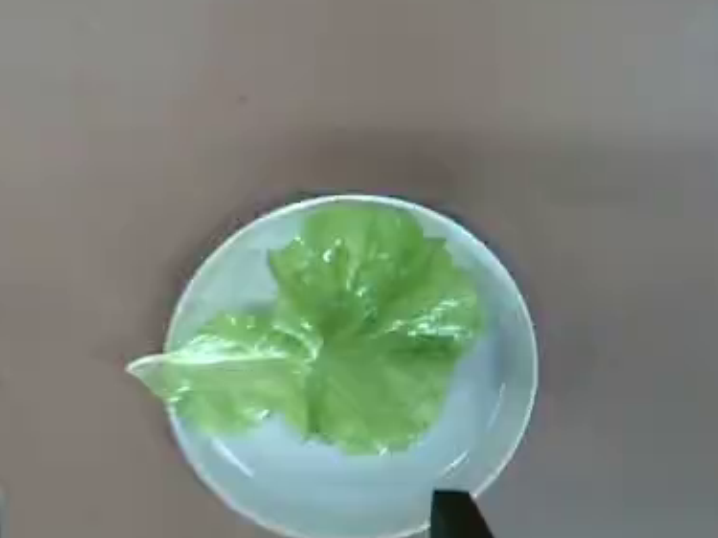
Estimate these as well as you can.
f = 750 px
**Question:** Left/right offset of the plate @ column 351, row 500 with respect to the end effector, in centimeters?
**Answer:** right 5.4

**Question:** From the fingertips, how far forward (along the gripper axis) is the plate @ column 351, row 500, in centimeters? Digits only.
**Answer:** 22.8

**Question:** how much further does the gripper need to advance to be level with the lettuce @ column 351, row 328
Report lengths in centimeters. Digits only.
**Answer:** 21.4

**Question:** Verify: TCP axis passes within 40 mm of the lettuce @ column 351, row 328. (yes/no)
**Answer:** no

